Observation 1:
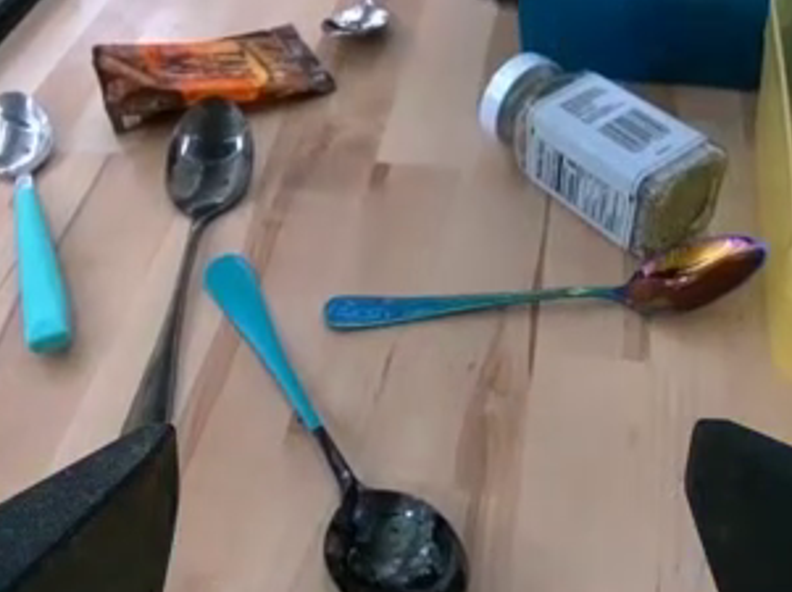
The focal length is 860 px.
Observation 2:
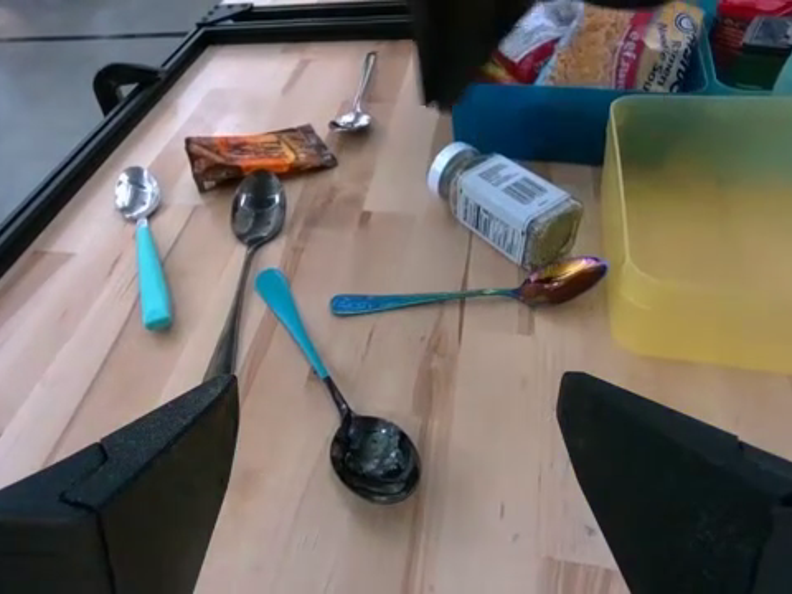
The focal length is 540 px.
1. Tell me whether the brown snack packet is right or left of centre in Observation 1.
left
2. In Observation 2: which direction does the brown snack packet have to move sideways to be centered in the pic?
right
